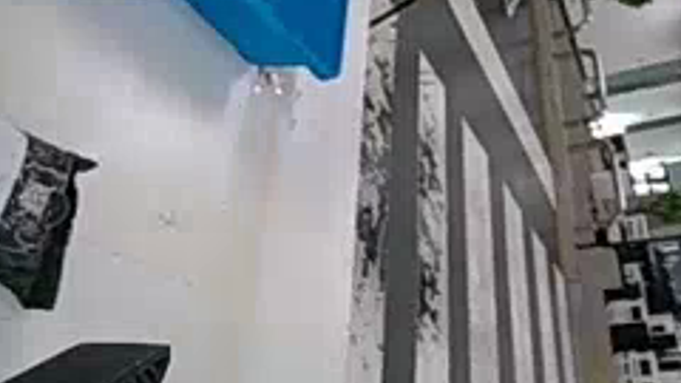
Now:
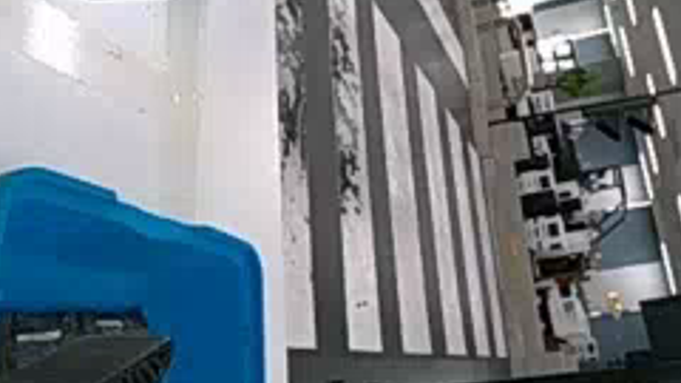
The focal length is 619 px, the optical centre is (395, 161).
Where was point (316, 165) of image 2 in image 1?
[394, 287]
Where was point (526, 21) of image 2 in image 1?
[618, 142]
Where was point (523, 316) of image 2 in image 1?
out of view
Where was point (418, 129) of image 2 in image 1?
[503, 250]
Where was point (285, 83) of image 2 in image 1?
[369, 201]
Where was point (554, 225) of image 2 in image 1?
[646, 362]
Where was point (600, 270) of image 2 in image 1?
out of view
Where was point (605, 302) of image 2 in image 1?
out of view
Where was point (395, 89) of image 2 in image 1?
[481, 206]
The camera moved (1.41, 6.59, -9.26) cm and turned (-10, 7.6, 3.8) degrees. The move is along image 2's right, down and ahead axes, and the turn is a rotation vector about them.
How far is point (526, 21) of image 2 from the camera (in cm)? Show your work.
Match in image 1: (618, 142)
Lens distortion: small
Corrected for the turn = (618, 142) rotated by (10, -7.6, -3.8) degrees = (527, 23)
Disparity in y = 23 - 21 = 2 px, too small to triangulate
Depth by eye: about 770.8 cm
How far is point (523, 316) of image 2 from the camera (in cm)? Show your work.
Match in image 1: out of view, so can't triangulate
Depth by eye: about 710.9 cm
